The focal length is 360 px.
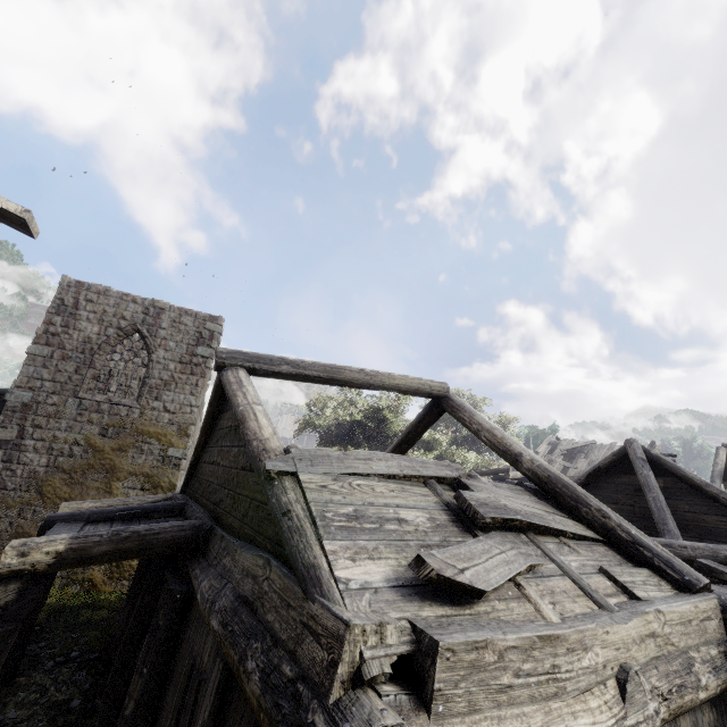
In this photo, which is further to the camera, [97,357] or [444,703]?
[97,357]

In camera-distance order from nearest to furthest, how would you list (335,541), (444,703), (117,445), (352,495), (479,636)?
(444,703), (479,636), (335,541), (352,495), (117,445)

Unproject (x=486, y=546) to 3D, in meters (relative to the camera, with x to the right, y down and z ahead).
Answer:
(1.16, 1.72, 3.41)

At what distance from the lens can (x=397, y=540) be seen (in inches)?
128

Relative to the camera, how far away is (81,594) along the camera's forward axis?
38.1 ft

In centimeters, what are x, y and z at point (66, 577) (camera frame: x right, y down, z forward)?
(-974, 702, 1192)

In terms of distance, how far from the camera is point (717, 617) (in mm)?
4094

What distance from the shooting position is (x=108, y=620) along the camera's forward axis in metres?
10.3

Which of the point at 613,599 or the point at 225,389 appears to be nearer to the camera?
the point at 613,599

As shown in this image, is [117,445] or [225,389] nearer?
[225,389]

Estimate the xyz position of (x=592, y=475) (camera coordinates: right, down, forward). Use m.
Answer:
(8.76, 4.28, 13.91)

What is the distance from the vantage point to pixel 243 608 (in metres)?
3.27

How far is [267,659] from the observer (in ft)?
8.45

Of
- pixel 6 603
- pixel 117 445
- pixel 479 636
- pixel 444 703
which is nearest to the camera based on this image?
pixel 444 703

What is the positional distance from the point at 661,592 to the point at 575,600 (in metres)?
1.54

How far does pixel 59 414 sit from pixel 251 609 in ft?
45.9

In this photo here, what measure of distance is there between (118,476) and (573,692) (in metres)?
14.9

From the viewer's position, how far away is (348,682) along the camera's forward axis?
2.09 m

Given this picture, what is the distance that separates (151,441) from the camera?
13852 mm

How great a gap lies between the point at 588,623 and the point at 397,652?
6.33 ft

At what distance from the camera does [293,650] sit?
2.47 metres

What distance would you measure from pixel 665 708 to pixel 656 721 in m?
0.21

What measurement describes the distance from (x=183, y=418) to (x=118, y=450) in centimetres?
236
